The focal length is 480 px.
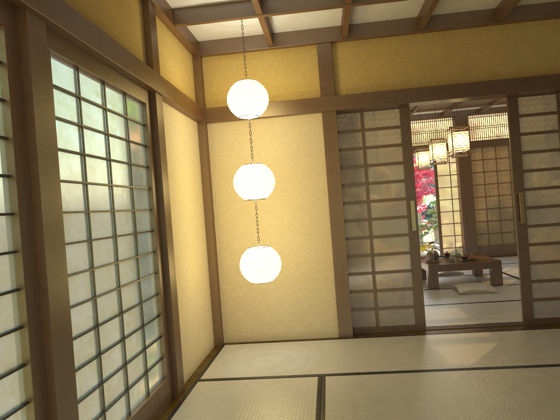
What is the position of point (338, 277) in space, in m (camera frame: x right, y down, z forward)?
(0.58, 0.66, 4.75)

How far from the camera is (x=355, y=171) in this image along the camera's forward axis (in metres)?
4.90

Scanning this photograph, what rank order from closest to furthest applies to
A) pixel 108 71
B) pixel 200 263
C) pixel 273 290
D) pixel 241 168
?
pixel 108 71, pixel 241 168, pixel 200 263, pixel 273 290

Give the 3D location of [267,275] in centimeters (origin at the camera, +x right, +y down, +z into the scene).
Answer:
(-10, 55, 405)

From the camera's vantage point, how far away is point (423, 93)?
15.2 ft

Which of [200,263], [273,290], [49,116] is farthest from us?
[273,290]

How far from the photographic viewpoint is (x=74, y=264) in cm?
236

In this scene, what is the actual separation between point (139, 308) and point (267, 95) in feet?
6.75

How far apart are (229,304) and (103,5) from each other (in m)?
3.03

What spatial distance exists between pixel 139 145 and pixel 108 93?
1.66ft

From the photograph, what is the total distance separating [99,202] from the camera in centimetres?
267

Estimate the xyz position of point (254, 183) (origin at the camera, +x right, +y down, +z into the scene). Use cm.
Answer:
(-21, -22, 401)

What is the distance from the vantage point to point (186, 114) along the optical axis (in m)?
4.39

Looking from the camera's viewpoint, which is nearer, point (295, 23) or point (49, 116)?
point (49, 116)

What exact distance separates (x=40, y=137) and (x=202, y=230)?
274 cm

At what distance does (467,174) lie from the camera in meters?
9.76

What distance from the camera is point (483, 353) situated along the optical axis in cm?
396

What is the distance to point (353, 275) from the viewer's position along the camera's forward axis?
491 centimetres

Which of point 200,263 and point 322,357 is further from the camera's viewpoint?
point 200,263

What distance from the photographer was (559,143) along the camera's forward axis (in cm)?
470

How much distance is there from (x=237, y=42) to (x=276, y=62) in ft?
1.43

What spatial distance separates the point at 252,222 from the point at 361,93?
1657 millimetres

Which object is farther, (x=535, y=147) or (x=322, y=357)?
(x=535, y=147)
